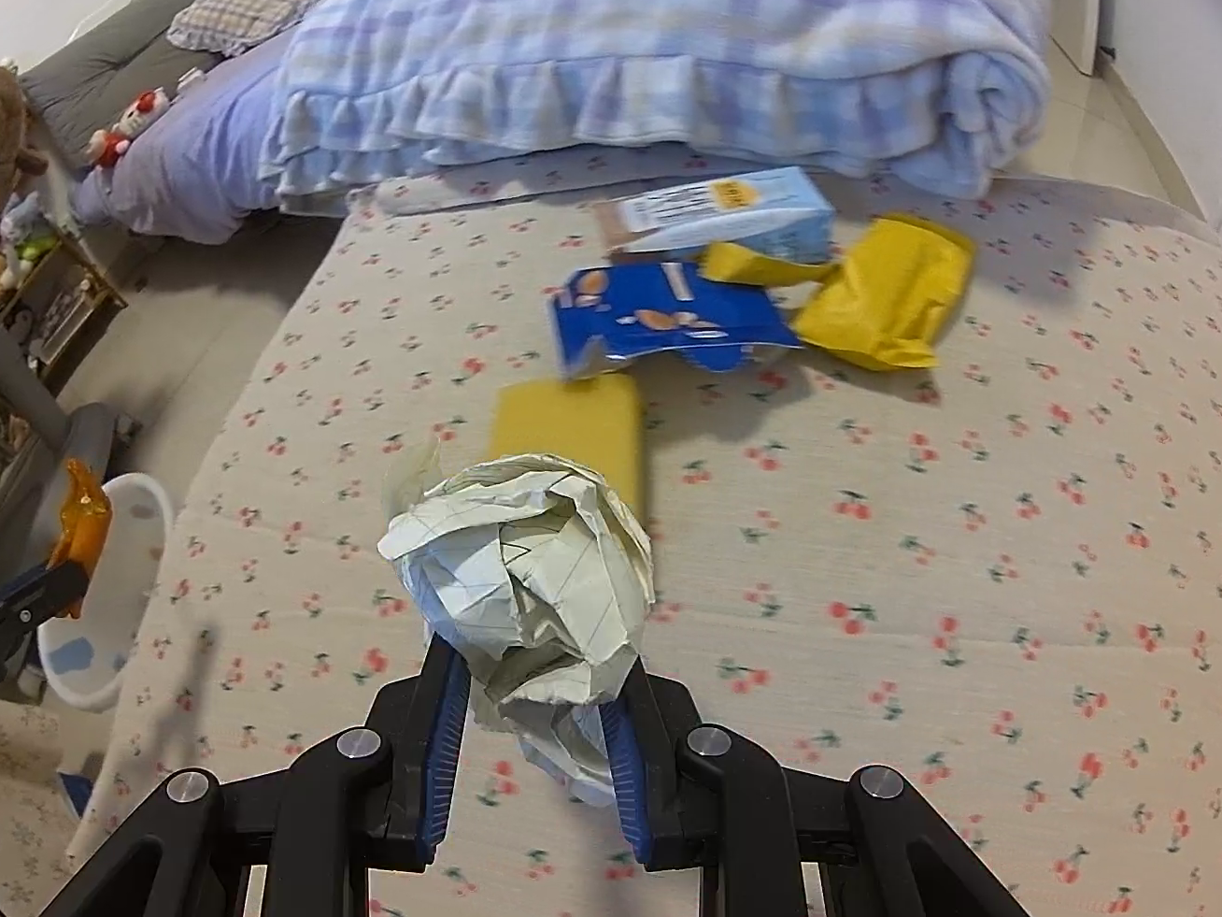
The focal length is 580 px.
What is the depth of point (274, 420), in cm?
33.1
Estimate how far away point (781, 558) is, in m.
0.205
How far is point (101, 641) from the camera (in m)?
0.392
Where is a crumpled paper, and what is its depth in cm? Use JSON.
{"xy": [526, 570], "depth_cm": 9.7}
